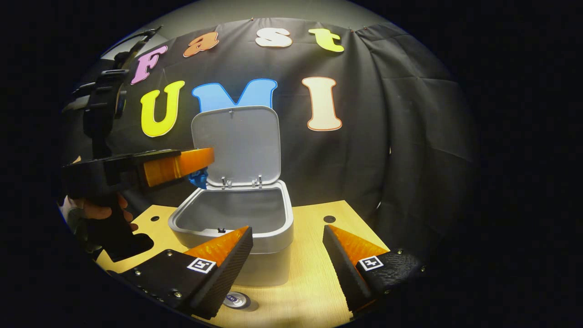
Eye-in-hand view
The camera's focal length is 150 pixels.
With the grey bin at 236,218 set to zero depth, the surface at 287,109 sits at 20.9 cm.
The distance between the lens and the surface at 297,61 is 50.5 cm.
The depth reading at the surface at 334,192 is 70.7 cm.
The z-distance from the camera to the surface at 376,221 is 74.5 cm.
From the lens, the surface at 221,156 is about 28.6 cm away.
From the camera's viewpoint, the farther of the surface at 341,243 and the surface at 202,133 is the surface at 202,133.
